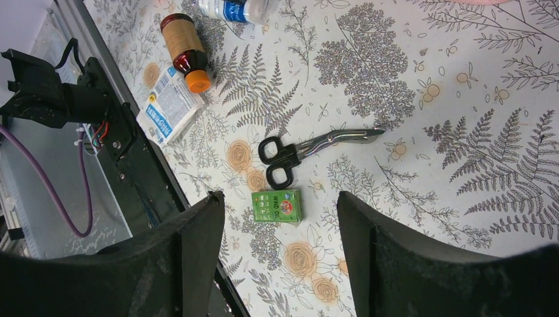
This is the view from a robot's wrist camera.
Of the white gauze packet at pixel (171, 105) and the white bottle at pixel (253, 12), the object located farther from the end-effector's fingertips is the white gauze packet.
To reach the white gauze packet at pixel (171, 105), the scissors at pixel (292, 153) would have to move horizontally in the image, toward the left.
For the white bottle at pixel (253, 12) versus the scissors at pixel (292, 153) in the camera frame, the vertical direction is up.
